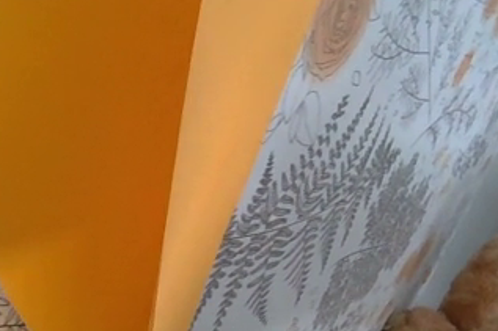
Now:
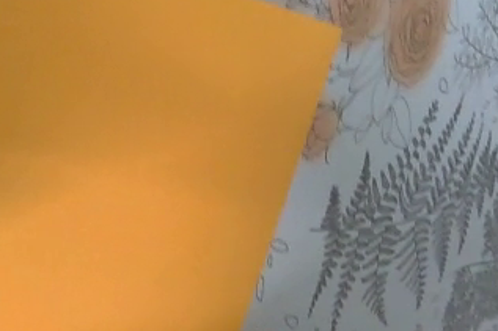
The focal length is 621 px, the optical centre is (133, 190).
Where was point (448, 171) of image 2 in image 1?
[346, 167]
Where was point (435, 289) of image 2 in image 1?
[316, 282]
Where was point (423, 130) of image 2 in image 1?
[329, 127]
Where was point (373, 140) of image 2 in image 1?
[279, 140]
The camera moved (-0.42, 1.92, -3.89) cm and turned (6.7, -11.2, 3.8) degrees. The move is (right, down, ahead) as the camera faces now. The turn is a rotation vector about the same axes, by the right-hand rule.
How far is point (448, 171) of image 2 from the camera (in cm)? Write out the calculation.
Same point in image 1: (346, 167)
Lens distortion: small
Without the rotation = (346, 167) rotated by (-6.7, 11.2, -3.8) degrees = (494, 221)
Parallax in y = 221 - 171 = 50 px
Pixels from centre = 221 - 190 = 31 px
Depth = (focal length · move down - pixels from centre · move ahead) / parallax = (621 · 1.92 - 31 · (-3.89)) / 50 = (1192.32 - (-120.59)) / 50 = 1312.91 / 50 = 26.3 cm
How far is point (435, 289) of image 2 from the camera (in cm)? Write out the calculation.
Same point in image 1: (316, 282)
Lens distortion: small
Without the rotation = (316, 282) rotated by (-6.7, 11.2, -3.8) degrees = (474, 351)
Parallax in y = 351 - 289 = 62 px
Pixels from centre = 351 - 190 = 161 px
Depth = (focal length · move down - pixels from centre · move ahead) / parallax = (621 · 1.92 - 161 · (-3.89)) / 62 = (1192.32 - (-626.29)) / 62 = 1818.61 / 62 = 29.3 cm
